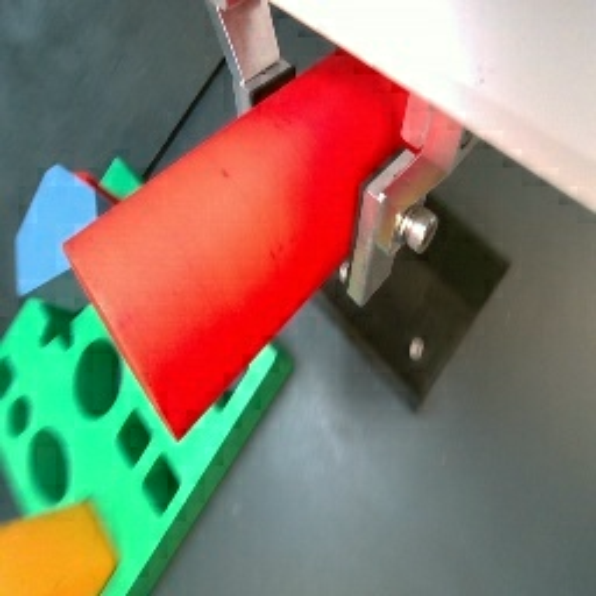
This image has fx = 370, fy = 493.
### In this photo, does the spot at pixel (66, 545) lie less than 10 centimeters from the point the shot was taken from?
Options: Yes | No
No

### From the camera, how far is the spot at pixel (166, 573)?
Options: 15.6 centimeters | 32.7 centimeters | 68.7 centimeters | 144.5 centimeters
32.7 centimeters

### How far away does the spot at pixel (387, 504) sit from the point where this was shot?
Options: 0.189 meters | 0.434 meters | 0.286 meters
0.286 meters

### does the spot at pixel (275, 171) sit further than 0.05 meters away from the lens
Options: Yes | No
Yes

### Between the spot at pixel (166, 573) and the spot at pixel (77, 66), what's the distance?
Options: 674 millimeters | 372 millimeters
372 millimeters

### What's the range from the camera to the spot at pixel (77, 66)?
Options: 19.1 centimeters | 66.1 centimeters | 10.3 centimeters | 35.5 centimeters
35.5 centimeters

